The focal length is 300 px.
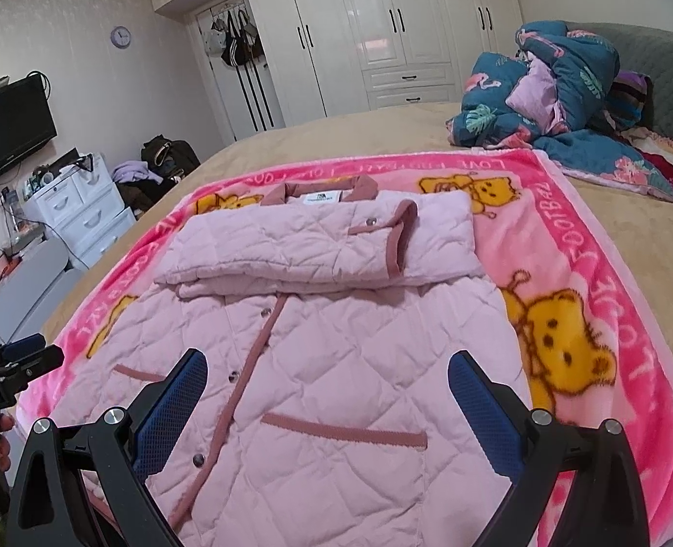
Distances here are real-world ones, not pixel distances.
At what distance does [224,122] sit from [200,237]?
10.874ft

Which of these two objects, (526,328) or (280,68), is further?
(280,68)

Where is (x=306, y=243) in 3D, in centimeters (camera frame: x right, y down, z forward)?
(-3.8, -3.9, 38.1)

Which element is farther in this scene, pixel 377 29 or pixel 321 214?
pixel 377 29

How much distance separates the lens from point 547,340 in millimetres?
250

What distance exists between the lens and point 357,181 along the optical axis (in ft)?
1.893

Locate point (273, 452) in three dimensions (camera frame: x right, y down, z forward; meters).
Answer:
(-0.050, 0.146, 0.208)

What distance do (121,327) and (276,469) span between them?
35.0cm

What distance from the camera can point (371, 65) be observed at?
2.067 m

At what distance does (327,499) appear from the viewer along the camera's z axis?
168 millimetres

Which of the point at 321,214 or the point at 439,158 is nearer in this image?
the point at 321,214

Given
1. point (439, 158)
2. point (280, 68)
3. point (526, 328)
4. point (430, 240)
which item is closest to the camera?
point (526, 328)

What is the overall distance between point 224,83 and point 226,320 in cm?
345.3

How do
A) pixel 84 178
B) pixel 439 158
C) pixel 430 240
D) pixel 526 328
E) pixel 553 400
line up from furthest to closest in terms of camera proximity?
pixel 84 178, pixel 439 158, pixel 430 240, pixel 526 328, pixel 553 400

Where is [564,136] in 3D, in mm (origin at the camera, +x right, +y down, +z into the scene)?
(665, -393, 605)

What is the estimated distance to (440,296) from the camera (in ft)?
1.016

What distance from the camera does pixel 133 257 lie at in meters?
0.612

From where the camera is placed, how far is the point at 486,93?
732mm

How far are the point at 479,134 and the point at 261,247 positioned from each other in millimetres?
726

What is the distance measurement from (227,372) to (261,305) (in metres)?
0.107

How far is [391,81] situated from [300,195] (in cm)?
218.2

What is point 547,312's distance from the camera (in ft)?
0.905

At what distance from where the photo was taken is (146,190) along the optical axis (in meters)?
1.539
